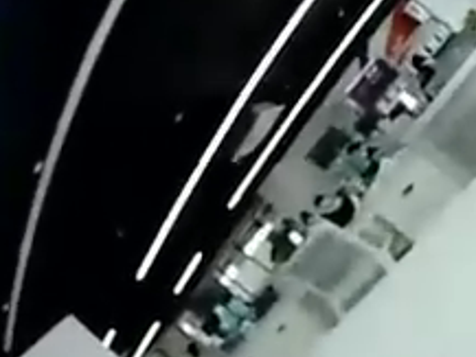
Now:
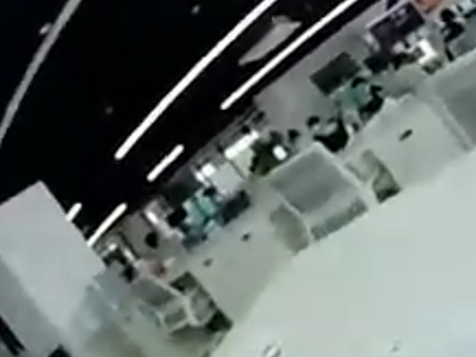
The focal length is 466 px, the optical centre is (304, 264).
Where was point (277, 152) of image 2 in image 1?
[293, 238]
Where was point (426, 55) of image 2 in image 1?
[409, 106]
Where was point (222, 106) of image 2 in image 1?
[229, 205]
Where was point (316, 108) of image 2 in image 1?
[320, 185]
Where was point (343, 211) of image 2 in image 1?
[365, 281]
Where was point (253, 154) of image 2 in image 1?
[270, 245]
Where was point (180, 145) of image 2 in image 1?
[199, 253]
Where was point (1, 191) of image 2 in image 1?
[32, 331]
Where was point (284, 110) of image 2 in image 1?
[290, 196]
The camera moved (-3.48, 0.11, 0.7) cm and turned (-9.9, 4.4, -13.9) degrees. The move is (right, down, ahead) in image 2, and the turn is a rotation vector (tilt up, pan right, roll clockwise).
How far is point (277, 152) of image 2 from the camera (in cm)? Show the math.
Same point in image 1: (293, 238)
Lens distortion: small
With the camera's turn undone = (293, 238) rotated by (9.9, -4.4, 13.9) degrees = (273, 150)
Shift in x = 273 − 277 = -4 px, too small to triangulate
Depth by eye ≈ 492.5 cm
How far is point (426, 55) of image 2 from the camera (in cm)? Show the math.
Same point in image 1: (409, 106)
Lens distortion: too large to triangulate
Depth by eye ≈ 442.3 cm
